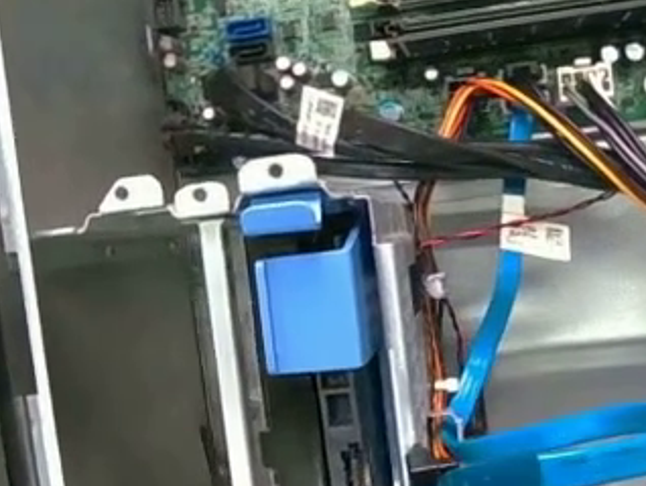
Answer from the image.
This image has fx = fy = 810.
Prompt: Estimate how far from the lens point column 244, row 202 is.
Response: 0.183 metres

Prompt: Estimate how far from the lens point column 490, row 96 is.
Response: 0.274 metres

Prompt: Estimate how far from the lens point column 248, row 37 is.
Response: 0.317 metres

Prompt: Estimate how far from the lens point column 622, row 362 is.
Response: 0.317 metres

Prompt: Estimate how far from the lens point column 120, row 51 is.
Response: 0.289 metres

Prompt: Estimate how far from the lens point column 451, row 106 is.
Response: 0.274 metres

